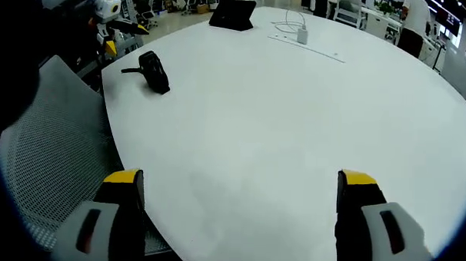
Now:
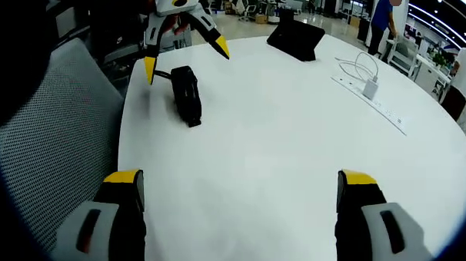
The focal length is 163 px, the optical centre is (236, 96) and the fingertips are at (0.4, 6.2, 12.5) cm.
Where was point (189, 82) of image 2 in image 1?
[155, 60]
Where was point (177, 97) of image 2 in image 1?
[147, 75]
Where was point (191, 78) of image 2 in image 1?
[155, 57]
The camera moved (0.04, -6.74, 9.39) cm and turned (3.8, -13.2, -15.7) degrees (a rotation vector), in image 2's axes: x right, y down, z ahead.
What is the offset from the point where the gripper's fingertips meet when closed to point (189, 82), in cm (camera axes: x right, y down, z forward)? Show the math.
In image 1: (155, 60)
Lens distortion: too large to triangulate
Estimated depth: about 27.3 cm
Right of the camera = (x - centre x) * depth / focal length = (189 - 236) * 27.3 / 163 = -7.9 cm
Down from the camera = (y - centre y) * depth / focal length = (82 - 96) * 27.3 / 163 = -2.3 cm
Offset = (right, down, depth) - fingertips = (-7.9, -2.3, 27.3) - (0.4, 6.2, 12.5) = (-8.3, -8.5, 14.8) cm
Would the fingertips close on that exact spot? no
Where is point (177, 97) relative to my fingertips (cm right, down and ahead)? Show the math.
In image 1: (147, 75)
Lens distortion: too large to triangulate
Estimated depth: about 27.7 cm
Right of the camera: about -10.4 cm
Down from the camera: about 0.1 cm
Offset = (right, down, depth) - fingertips = (-10.4, 0.1, 27.7) - (0.4, 6.2, 12.5) = (-10.8, -6.1, 15.2) cm
Would the fingertips close on that exact spot? no
